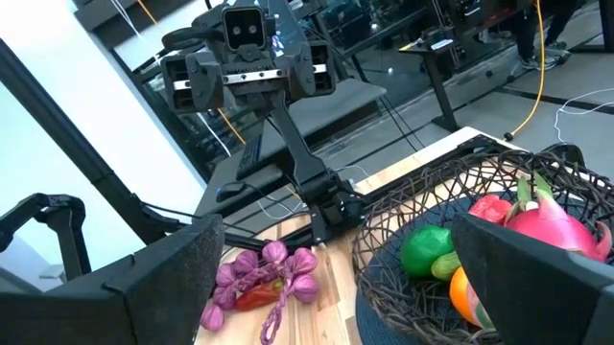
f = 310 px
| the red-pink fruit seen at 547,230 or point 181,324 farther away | The red-pink fruit seen at 547,230. |
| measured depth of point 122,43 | 320.4 cm. |
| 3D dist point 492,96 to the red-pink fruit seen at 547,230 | 302.1 cm. |
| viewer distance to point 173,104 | 33.3 cm. |
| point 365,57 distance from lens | 355.5 cm. |
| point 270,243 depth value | 63.7 cm. |
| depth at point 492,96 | 286.8 cm. |
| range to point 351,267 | 57.7 cm. |
